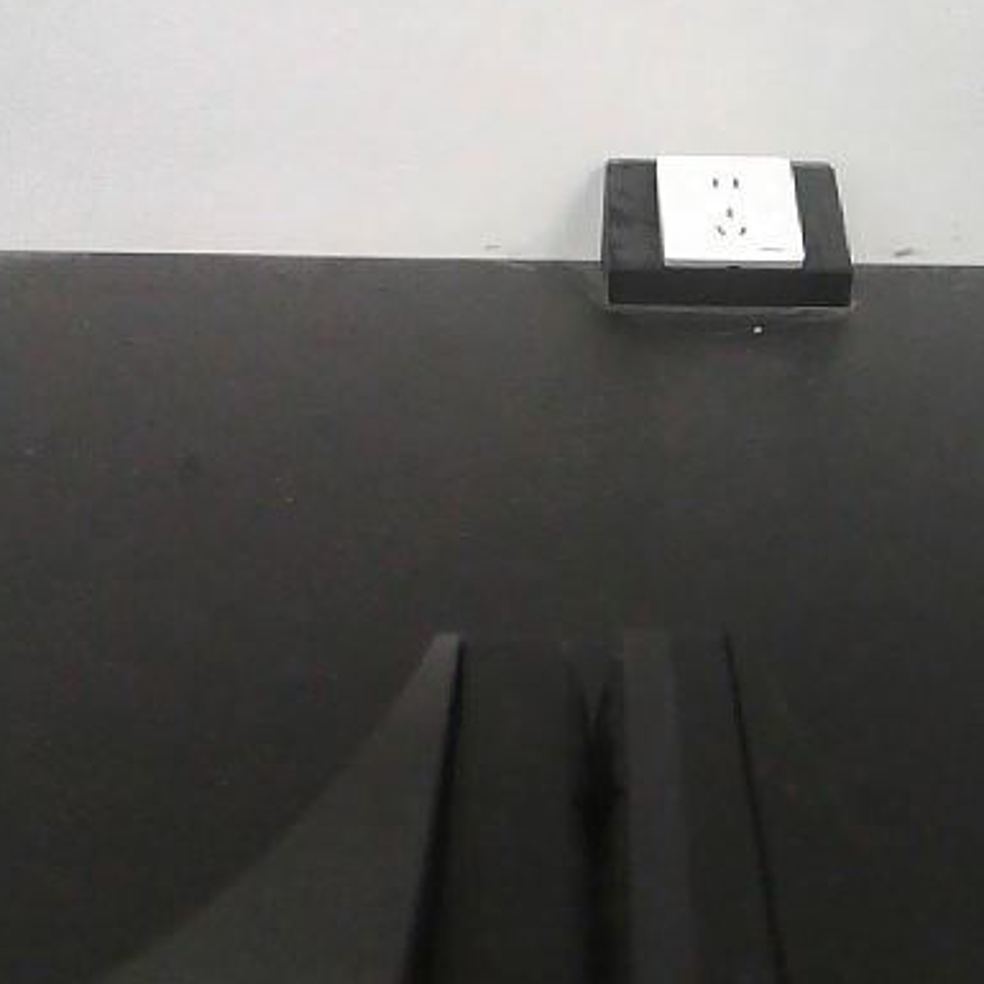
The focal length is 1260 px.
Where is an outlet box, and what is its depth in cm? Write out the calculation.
Location: (729, 208)
Endpoints: (660, 212), (798, 212)
Apparent size = 798 - 660 = 138 px
Real size ≈ 8.4 cm
Depth = focal length * real size / apparent size = 1260 * 8.4 / 138 = 76.7 cm
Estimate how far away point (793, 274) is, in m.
0.743
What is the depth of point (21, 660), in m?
0.413
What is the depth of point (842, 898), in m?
0.085
